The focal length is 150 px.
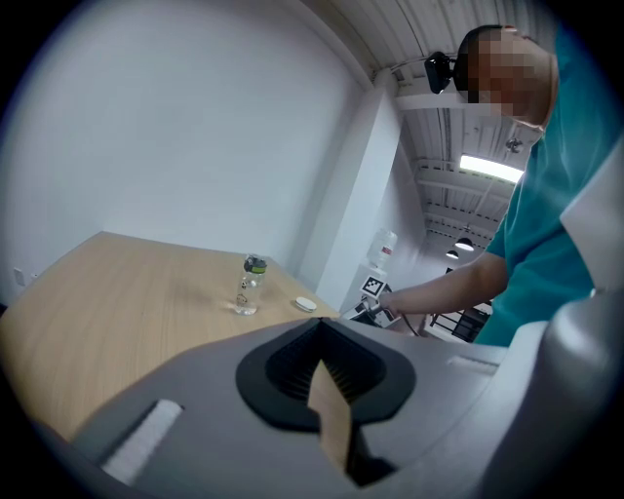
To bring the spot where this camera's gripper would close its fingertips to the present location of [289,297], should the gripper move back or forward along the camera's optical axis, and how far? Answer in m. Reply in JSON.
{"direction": "forward", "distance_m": 0.448}

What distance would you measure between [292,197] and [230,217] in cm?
41.1

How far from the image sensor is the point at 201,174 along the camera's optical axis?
55.9cm

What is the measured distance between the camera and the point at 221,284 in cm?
46.2

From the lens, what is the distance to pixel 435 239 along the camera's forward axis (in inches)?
149.89

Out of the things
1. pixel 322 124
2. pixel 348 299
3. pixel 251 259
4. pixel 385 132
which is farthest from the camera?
pixel 348 299

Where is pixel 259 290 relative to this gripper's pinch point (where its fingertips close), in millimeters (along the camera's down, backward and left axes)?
(63, -274, 155)

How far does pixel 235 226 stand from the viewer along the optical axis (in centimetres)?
76.3

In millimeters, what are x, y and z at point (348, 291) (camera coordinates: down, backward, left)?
(478, -1565, -389)

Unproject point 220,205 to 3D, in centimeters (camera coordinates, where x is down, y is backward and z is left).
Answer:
(-22.6, -67.3, 47.8)

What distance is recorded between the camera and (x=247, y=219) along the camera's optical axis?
0.79 meters

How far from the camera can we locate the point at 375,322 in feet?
1.26

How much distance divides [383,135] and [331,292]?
55.58 inches

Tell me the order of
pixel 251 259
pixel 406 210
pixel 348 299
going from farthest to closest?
pixel 406 210
pixel 348 299
pixel 251 259

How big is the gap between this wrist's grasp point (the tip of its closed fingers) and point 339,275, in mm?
1116

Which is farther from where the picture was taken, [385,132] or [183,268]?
[385,132]

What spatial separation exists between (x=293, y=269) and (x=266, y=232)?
1.301 feet

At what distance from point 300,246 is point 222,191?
656 mm

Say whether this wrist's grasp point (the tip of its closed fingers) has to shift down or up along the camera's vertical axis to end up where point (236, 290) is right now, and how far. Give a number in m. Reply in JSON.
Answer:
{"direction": "down", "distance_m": 0.092}

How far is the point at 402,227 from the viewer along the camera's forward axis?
2.54 m

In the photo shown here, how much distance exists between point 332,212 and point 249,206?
57.6cm

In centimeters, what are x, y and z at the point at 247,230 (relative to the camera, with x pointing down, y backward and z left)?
(-10.7, -81.7, 38.7)

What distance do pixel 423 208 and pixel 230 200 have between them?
4308mm

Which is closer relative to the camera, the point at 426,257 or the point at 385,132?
the point at 385,132

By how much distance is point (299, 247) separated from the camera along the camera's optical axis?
3.700ft

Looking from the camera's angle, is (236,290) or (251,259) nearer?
(251,259)

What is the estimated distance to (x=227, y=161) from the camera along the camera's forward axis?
0.61 meters
